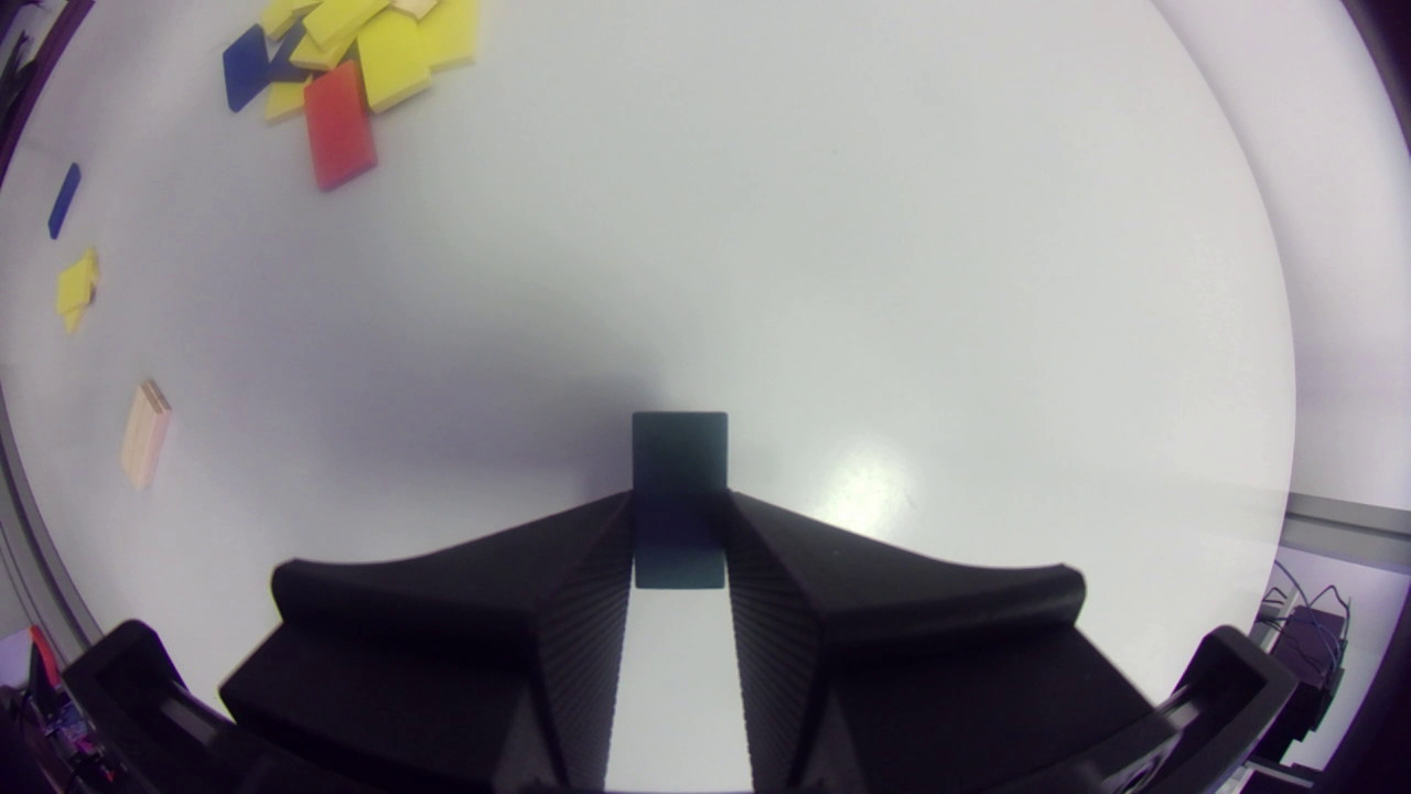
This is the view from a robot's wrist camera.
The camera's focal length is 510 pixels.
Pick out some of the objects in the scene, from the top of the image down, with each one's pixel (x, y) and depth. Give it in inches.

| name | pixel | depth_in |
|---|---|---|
| yellow block | [449, 33] | 4.9 |
| yellow block | [308, 55] | 4.2 |
| yellow block | [395, 68] | 4.6 |
| red block | [338, 126] | 4.6 |

